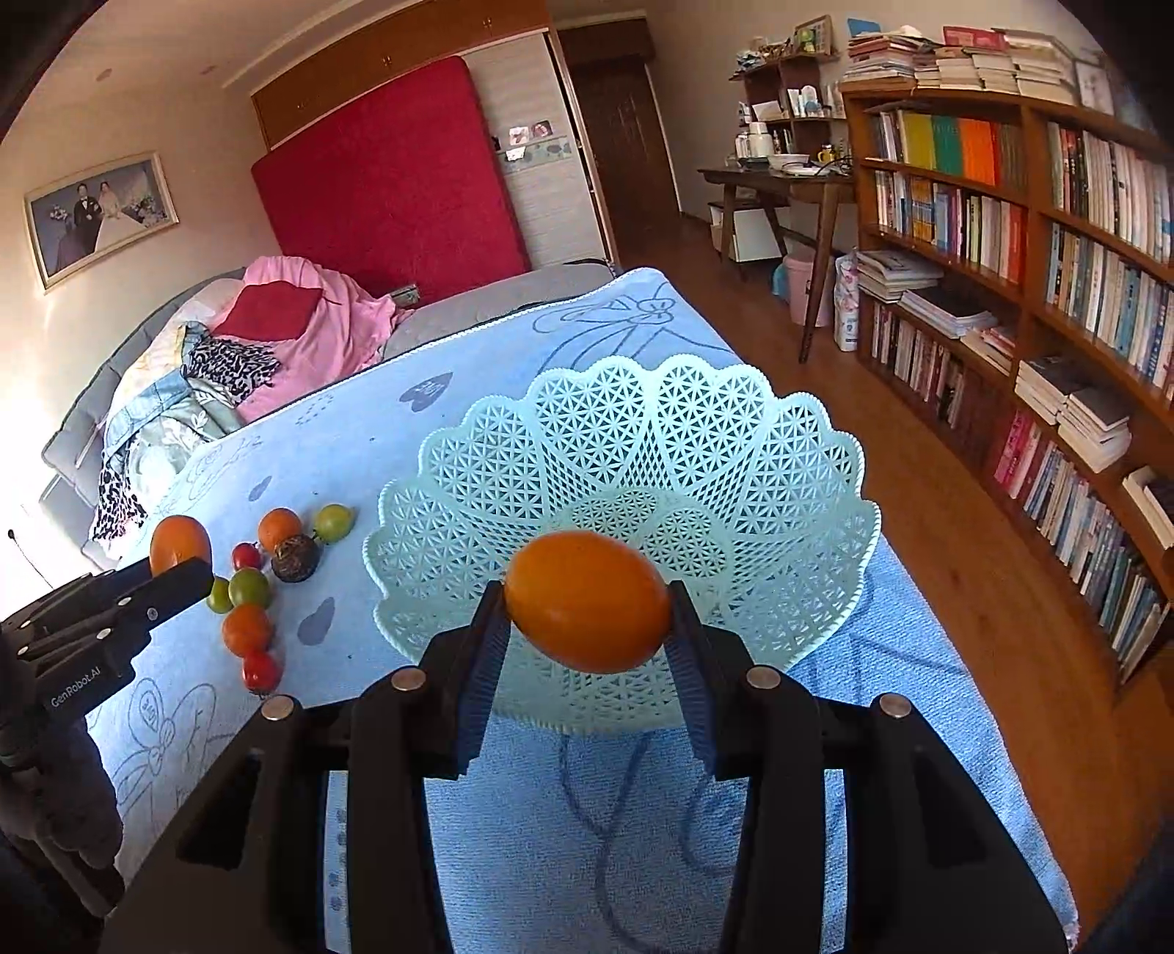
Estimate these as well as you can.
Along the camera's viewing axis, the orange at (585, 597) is 10.2 centimetres out.
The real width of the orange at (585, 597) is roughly 4.3 centimetres.
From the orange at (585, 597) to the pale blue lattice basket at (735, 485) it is 15.2 centimetres.
